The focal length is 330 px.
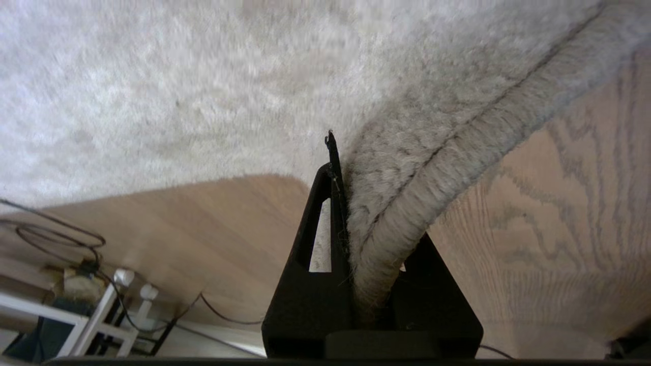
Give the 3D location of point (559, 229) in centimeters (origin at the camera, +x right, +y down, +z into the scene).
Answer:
(28.2, 4.7, 39.9)

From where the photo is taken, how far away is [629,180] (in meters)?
0.312

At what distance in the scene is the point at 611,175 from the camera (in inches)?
12.34

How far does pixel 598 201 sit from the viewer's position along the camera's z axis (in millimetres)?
346

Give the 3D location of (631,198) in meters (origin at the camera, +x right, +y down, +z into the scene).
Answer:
(0.306, 0.007, 0.330)

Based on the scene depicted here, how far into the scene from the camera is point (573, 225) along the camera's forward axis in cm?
38.6

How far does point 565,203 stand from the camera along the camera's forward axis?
1.183 feet

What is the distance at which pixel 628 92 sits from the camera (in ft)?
0.808

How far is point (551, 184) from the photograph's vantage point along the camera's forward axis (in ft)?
1.129

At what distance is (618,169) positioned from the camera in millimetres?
306

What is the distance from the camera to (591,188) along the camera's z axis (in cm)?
33.4

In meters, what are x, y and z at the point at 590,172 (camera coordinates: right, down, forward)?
(0.255, -0.018, 0.318)
